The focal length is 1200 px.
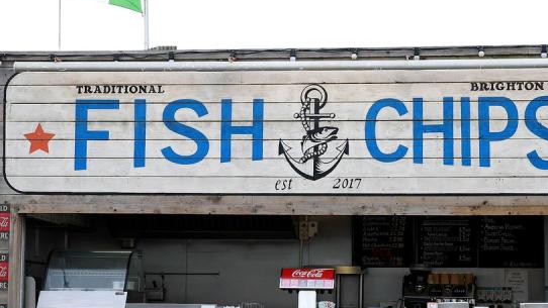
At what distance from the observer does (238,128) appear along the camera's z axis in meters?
10.3

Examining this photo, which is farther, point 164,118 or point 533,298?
point 533,298

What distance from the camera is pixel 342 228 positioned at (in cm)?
1238

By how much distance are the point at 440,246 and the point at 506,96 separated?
285 centimetres

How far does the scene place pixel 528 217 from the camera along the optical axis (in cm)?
1232

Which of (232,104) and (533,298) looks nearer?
(232,104)

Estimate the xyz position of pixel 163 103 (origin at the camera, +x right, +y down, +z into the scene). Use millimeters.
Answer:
(-953, -435, 10357)

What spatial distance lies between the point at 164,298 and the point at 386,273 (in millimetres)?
2318

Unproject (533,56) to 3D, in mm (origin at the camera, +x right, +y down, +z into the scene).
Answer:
(2176, -823, 10065)

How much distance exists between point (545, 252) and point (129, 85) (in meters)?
4.55

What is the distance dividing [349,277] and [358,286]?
5.6 inches

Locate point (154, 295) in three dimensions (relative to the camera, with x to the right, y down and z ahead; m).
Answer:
(-1.21, 1.43, 12.14)

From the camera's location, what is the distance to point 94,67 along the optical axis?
10452 millimetres

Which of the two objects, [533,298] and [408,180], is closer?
[408,180]

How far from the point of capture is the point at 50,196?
10.4 metres

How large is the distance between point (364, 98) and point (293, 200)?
1.05m

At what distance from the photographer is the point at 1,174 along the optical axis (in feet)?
34.3

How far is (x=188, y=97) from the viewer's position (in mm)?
10340

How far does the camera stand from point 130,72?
10439 millimetres

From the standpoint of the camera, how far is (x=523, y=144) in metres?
9.92

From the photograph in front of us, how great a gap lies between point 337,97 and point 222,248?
300 cm
